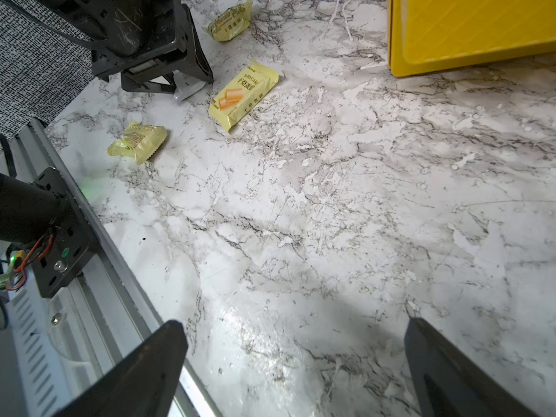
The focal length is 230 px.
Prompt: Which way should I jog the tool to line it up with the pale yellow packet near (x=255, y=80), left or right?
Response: left

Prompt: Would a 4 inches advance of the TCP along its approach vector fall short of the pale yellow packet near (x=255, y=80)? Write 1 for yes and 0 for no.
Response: 1

